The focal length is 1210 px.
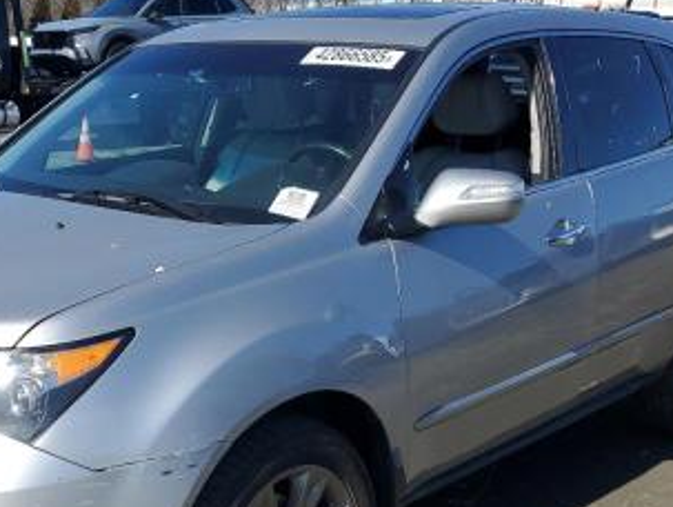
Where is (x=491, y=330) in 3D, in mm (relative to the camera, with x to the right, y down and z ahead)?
(475, 239, 3805)

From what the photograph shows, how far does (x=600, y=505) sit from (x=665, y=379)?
0.78 m

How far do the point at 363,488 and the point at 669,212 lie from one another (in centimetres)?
212

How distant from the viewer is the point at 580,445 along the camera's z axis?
542cm

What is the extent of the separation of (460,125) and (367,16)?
578mm

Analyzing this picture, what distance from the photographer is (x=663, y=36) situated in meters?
5.43

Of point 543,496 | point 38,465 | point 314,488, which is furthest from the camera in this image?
point 543,496

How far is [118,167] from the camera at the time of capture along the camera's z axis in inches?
157

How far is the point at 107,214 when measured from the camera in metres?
3.53

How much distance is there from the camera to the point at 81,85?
15.6ft

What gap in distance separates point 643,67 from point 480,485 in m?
1.81

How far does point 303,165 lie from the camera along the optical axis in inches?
146

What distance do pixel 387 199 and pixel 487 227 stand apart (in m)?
0.45

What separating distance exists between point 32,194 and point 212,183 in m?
0.60

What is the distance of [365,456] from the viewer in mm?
3455

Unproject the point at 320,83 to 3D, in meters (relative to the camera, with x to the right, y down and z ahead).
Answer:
(-0.05, -0.54, 3.97)

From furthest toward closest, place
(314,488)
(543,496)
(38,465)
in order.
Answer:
(543,496) > (314,488) > (38,465)

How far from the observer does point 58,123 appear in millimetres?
4471

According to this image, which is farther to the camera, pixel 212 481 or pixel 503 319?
pixel 503 319

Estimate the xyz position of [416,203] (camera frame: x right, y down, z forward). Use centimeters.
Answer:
(23, -14, 363)

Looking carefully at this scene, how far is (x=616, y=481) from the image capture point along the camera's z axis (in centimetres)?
500

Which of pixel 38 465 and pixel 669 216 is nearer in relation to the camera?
pixel 38 465
